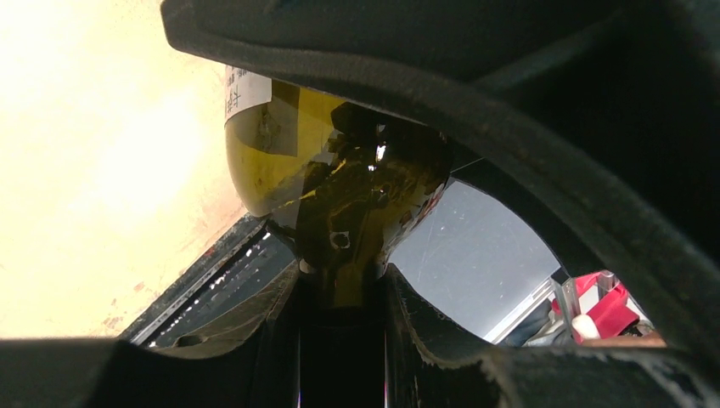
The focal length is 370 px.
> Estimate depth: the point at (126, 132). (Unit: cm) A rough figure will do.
21cm
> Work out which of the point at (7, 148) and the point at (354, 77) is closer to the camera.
the point at (354, 77)
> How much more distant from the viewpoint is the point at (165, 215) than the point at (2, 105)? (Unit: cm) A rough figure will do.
7cm
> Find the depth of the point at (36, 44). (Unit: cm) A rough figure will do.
17cm
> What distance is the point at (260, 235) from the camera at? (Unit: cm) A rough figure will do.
29cm
